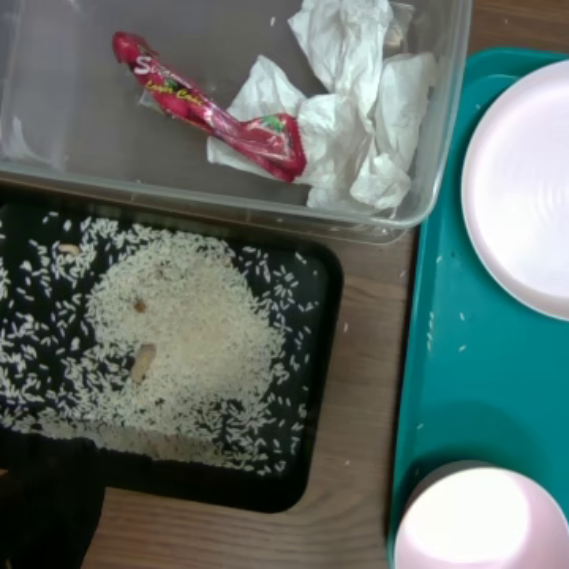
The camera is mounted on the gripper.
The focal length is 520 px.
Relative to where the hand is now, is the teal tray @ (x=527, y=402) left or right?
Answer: To center on the teal tray @ (x=527, y=402), the arm must translate right.
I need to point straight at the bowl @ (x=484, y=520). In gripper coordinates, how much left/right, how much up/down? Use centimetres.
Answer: The alignment correction needed for the bowl @ (x=484, y=520) in the tool frame is 9.8 cm right and 24.8 cm down.
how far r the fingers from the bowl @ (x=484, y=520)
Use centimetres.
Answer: Distance from the fingertips to the bowl @ (x=484, y=520): 32.8 cm.
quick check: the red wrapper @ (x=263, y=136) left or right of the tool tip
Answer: With the gripper as reference, the red wrapper @ (x=263, y=136) sits to the left.
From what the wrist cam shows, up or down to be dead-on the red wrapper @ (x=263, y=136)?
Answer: In the wrist camera image, pointing straight at the red wrapper @ (x=263, y=136) requires the gripper to move up.
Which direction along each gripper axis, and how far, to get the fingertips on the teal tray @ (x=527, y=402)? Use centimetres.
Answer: The TCP reaches the teal tray @ (x=527, y=402) after a tool-frame translation of 13.2 cm right, 17.6 cm down and 23.7 cm forward.
